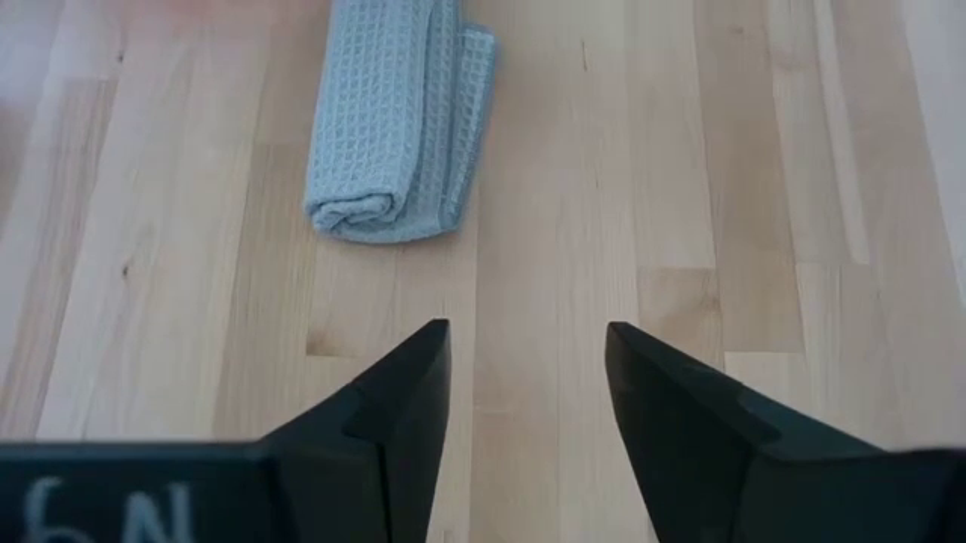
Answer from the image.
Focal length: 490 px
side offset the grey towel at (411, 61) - 5 cm to the left
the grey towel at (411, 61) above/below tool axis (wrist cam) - 7 cm up
